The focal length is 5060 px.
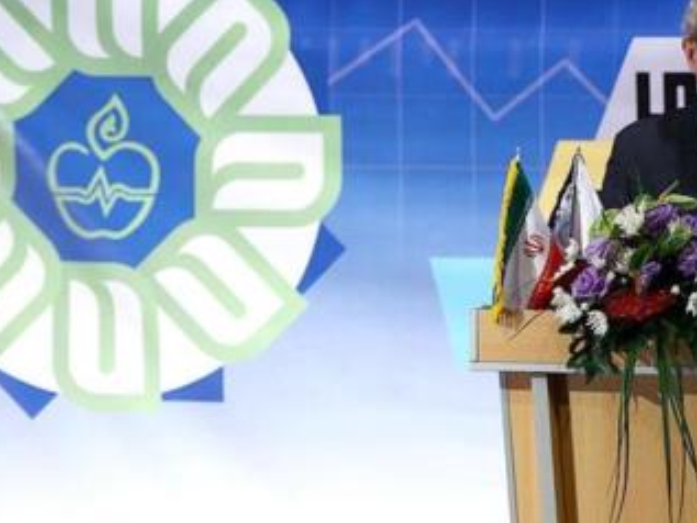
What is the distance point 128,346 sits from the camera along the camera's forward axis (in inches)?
501

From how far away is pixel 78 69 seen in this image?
41.9 ft

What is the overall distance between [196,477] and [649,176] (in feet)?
11.4

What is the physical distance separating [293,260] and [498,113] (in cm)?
63

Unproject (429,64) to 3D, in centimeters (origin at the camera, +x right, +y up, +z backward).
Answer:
(20, 49, -1263)

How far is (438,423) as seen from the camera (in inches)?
497

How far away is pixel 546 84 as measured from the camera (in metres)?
12.5

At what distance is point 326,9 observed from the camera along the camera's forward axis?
1267cm

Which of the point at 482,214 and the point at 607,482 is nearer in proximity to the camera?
the point at 607,482

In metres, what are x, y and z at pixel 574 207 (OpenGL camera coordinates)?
(0.39, 0.09, -8.77)

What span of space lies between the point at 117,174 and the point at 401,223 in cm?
74

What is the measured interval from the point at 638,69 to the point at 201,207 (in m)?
1.15

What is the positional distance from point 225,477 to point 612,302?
4.45 m

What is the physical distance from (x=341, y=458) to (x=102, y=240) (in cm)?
82

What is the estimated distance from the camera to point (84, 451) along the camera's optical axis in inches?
502

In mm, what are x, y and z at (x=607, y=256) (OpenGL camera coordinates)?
(430, 9, -8389)

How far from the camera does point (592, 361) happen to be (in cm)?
838

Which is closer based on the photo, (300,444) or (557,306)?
(557,306)

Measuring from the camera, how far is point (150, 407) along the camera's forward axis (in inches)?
500

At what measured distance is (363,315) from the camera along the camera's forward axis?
12.6 m
